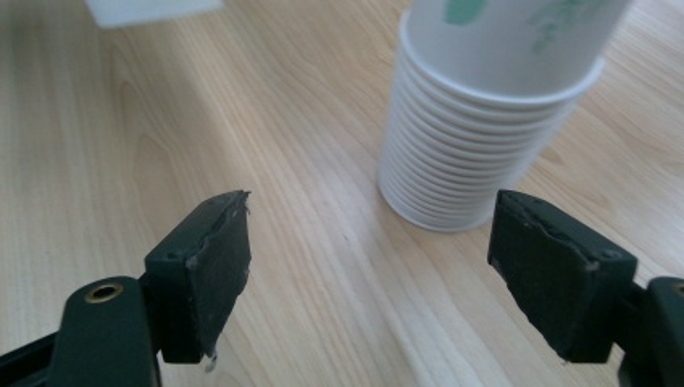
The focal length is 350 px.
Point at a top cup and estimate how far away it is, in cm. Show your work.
Pixel: (513, 49)
Edges: (413, 49), (602, 49)
Size in pixels = 602 − 413 = 189 px
Physical size ≈ 5.8 cm
Distance from the camera = focal length × physical size ÷ size in pixels = 350 × 5.8 ÷ 189 = 10.7 cm
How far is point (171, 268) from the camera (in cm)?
6.5
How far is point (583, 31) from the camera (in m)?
0.10
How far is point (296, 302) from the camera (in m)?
0.17
